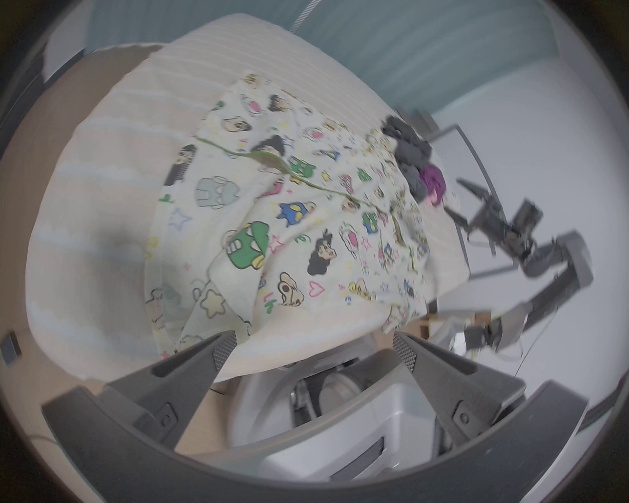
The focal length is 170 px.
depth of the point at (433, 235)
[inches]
24.7 inches
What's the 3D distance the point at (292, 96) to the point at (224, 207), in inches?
12.9 inches
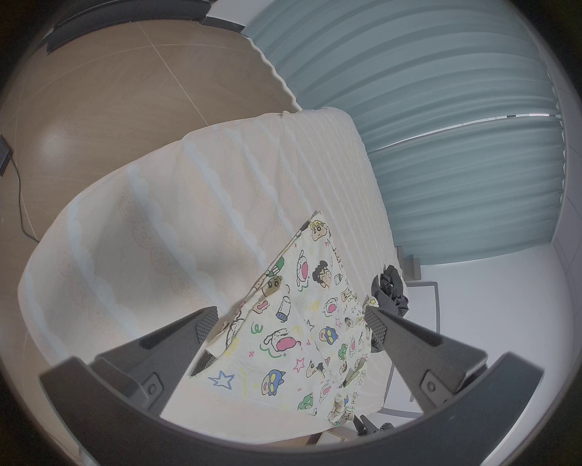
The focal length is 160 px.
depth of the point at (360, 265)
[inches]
19.8 inches
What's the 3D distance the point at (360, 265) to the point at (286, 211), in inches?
14.7 inches
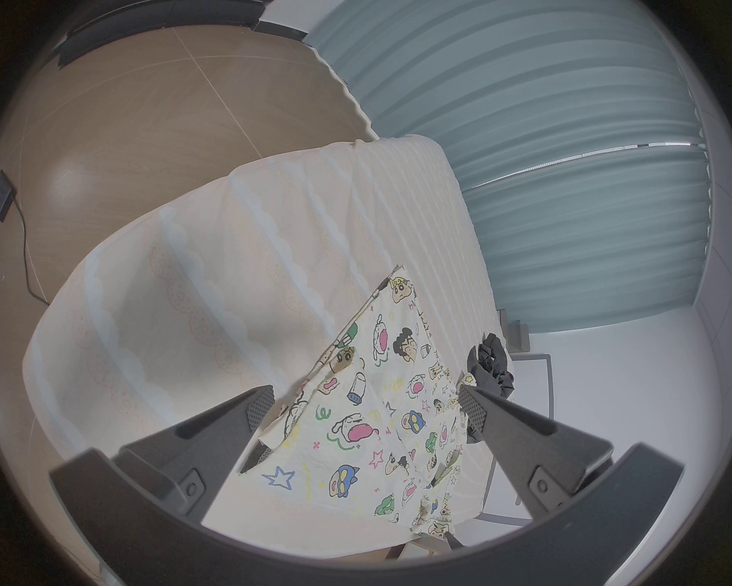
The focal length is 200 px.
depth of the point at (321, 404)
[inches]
6.5 inches
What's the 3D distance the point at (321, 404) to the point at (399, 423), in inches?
6.5 inches
